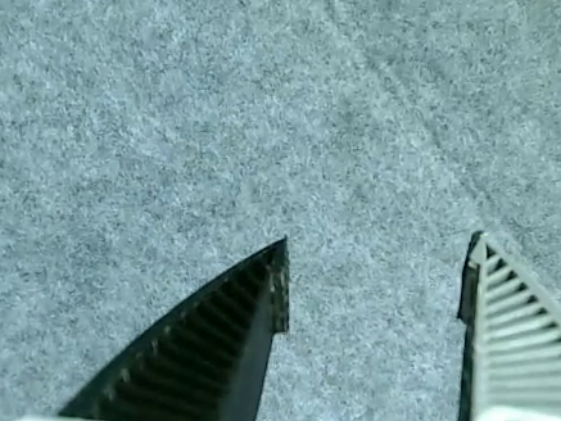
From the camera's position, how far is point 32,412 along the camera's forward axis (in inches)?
9.44

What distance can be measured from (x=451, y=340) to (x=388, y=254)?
4.4 centimetres

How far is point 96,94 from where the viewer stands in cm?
21.6

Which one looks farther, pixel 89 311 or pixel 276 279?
pixel 89 311

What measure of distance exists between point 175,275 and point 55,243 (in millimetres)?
46

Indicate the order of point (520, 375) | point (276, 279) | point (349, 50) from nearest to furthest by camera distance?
point (520, 375)
point (276, 279)
point (349, 50)

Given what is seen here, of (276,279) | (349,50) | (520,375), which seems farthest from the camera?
(349,50)

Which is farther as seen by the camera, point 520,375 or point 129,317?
point 129,317

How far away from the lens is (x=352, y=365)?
0.232 meters

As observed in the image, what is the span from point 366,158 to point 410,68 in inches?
1.46

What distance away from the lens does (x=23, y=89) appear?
0.217 meters

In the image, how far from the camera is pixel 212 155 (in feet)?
0.718

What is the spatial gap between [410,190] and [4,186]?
0.151 m

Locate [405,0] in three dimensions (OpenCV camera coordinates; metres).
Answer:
(0.046, -0.077, 0.206)

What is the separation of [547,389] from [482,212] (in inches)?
5.61

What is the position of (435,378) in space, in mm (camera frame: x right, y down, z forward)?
(62, 67, 232)

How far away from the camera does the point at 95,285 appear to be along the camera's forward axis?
22.9cm

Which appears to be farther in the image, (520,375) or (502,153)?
(502,153)

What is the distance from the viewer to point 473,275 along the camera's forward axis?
117 mm

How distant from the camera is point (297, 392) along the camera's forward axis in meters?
0.235

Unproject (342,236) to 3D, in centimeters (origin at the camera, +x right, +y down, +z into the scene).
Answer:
(2.4, 1.0, 22.3)

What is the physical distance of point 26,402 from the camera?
23.9 cm

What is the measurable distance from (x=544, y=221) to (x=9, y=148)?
0.203 m
